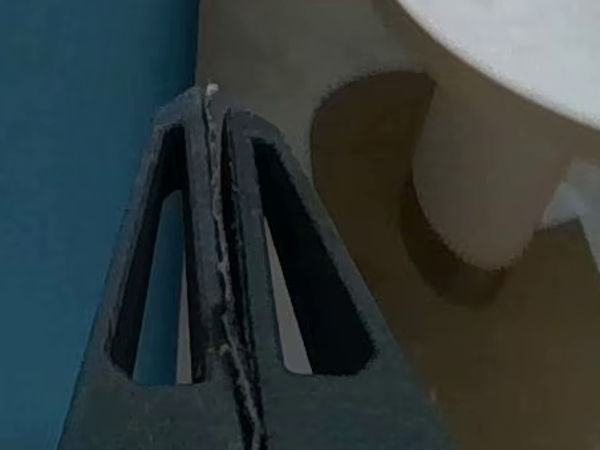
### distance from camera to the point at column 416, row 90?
1.52 m.

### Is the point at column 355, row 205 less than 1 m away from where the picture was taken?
No.

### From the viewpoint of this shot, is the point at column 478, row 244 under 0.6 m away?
No.

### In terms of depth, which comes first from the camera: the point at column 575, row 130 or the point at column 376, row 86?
The point at column 575, row 130.

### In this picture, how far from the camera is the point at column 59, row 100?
0.74 m.

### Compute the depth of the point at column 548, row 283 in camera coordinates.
1.29 m.

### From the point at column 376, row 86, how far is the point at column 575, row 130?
1.16 m.

